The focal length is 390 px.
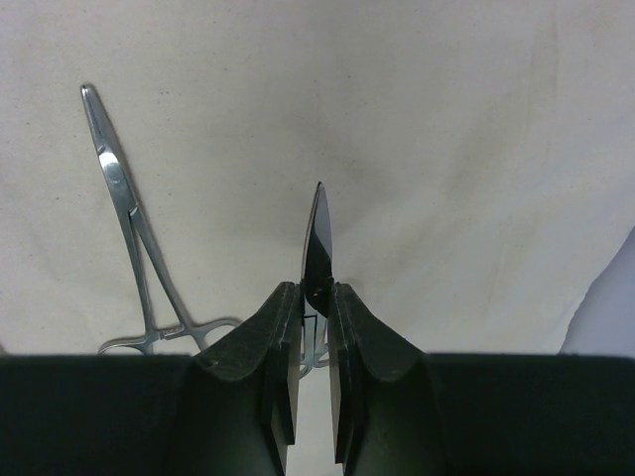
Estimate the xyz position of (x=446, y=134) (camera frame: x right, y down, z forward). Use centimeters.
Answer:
(5.5, -4.3, 16.2)

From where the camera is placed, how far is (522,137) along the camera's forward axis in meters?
0.175

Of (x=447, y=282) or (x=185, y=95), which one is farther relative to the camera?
(x=447, y=282)

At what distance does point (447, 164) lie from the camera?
0.171 meters

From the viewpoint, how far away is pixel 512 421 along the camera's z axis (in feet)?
0.096

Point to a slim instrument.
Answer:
[317, 234]

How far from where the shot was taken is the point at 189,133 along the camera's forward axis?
133 mm

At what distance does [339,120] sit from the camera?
0.146m

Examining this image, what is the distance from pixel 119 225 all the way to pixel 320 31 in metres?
0.099

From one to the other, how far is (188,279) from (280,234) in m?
0.044

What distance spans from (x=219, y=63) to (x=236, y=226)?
0.062 meters

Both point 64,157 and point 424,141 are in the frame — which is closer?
point 64,157

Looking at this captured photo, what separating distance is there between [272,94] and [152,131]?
0.138ft

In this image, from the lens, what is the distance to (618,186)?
0.215 meters

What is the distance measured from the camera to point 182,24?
11.4 cm

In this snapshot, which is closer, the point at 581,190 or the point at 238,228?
the point at 238,228

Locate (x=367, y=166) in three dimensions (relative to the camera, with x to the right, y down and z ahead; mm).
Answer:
(21, -29, 160)

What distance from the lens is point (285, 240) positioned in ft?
0.558
